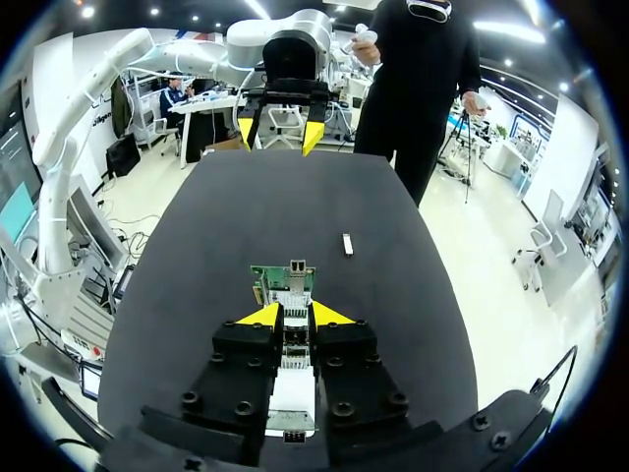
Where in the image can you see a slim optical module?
(292,332)

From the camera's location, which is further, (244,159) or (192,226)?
(244,159)

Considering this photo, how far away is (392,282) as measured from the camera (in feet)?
1.139

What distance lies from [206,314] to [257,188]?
0.345m

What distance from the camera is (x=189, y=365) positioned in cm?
23.3

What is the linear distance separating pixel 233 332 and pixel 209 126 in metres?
2.526

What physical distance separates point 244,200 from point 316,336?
0.457 meters

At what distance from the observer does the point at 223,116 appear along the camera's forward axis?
2.102 metres

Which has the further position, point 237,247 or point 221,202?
point 221,202

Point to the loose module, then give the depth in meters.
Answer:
[347, 244], 0.404 meters

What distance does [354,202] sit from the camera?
19.72 inches

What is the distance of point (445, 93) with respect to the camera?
0.543 metres

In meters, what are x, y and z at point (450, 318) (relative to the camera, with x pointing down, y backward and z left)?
(0.162, -0.286, -0.270)

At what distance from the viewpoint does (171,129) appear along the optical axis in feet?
7.023

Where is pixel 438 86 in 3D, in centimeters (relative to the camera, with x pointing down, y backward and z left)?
(-56.0, -52.9, -52.5)

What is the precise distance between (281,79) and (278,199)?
0.995 ft

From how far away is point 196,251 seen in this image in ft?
1.272

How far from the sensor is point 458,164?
254.6 centimetres
